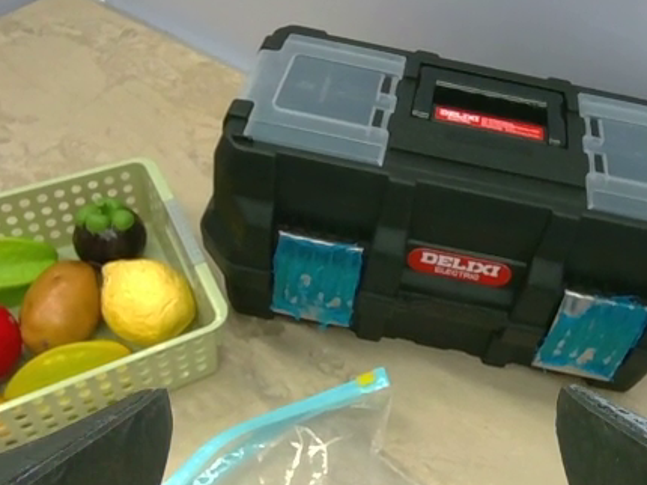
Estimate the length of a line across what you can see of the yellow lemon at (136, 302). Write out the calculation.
Real size ~ 7.4 cm
Opposite edges: (101, 302), (194, 302)
Size in pixels = 194 - 101 = 93 px
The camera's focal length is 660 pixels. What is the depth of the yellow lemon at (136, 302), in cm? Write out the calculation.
Depth = focal length * real size / size in pixels = 660 * 7.4 / 93 = 52.5 cm
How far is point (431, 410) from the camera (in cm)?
57.2
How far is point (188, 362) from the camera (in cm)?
53.0
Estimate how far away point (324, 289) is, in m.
0.514
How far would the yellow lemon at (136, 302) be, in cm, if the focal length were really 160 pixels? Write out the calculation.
Depth = focal length * real size / size in pixels = 160 * 7.4 / 93 = 12.7 cm
